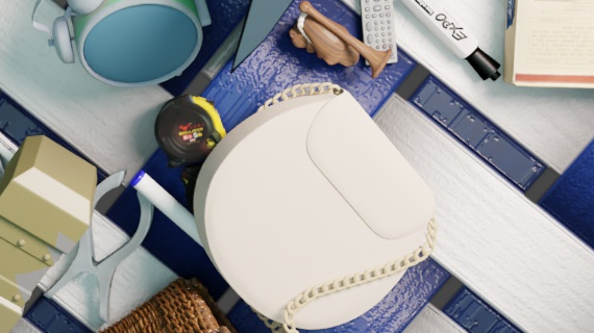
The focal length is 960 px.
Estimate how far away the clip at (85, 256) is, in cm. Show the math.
Edge pixels: (114, 174), (53, 298)
Actual span ≈ 14.5 cm
Span in the image = √((114 − 53)² + (298 − 174)²) = 138 px
Distance from the camera = focal length × actual span / span in the image = 960 × 14.5 / 138 = 100.9 cm
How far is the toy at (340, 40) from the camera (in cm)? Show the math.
Edge pixels: (298, 20), (382, 70)
Actual span ≈ 9.7 cm
Span in the image = √((382 − 298)² + (70 − 20)²) = 98 px
Distance from the camera = focal length × actual span / span in the image = 960 × 9.7 / 98 = 95.0 cm
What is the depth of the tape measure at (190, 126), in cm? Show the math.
Edge pixels: (189, 94), (189, 166)
Actual span ≈ 7.3 cm
Span in the image = 166 − 94 = 72 px
Distance from the camera = focal length × actual span / span in the image = 960 × 7.3 / 72 = 97.3 cm
